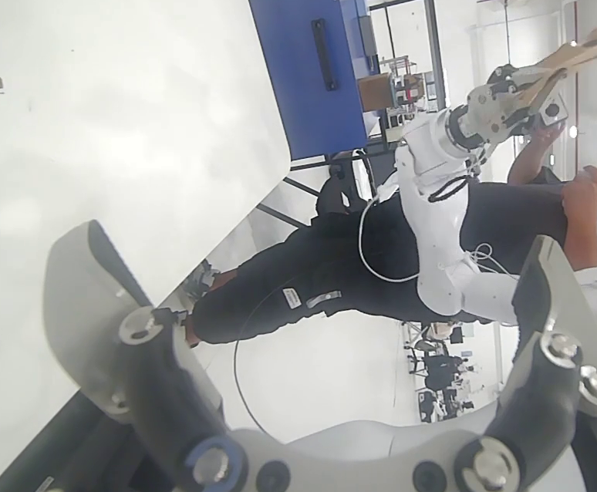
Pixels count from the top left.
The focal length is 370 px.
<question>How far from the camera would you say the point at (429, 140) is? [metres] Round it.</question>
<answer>0.52 m</answer>
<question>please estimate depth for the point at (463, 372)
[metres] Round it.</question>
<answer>5.60 m</answer>
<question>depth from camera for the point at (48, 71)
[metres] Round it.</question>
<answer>0.29 m</answer>
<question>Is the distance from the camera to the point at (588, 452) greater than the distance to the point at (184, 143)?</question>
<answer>no</answer>
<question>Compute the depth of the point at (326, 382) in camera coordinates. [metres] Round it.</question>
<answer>2.95 m</answer>
